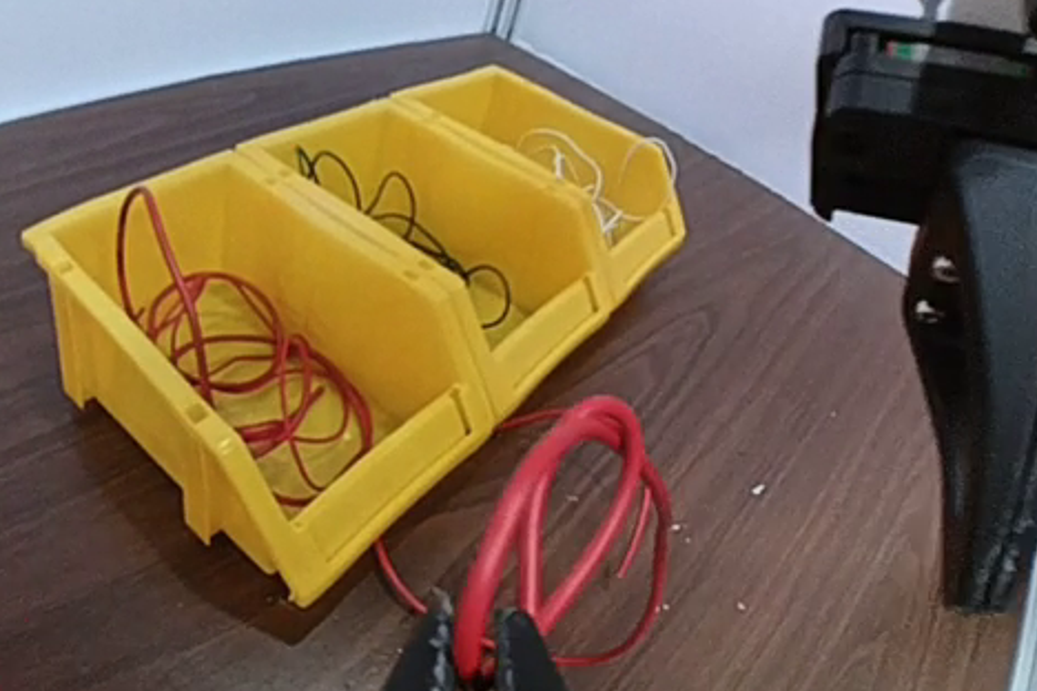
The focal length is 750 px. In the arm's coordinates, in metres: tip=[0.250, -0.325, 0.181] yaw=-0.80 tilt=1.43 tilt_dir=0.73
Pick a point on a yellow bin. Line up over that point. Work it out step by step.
Yellow bin: pixel (384, 315)
Where the gripper would land: below the picture
Offset right in the picture ~ -0.015 m
Offset up in the picture ~ 0.203 m
Picture right, in the arm's axes = (cos(yaw), sin(yaw)) = (cos(-0.80), sin(-0.80)) = (0.697, -0.717)
Picture up, in the arm's axes = (-sin(yaw), cos(yaw)) = (0.717, 0.697)
Move = offset right * picture right + offset up * picture up = -0.015 * (0.697, -0.717) + 0.203 * (0.717, 0.697) = (0.135, 0.152) m
Goal = tip + move = (0.250, -0.325) + (0.135, 0.152) = (0.385, -0.173) m
Distance to move = sqrt(0.135**2 + 0.152**2) = 0.203 m
Already lined up (within 0.02 m)? 0.203 >= 0.02, so no
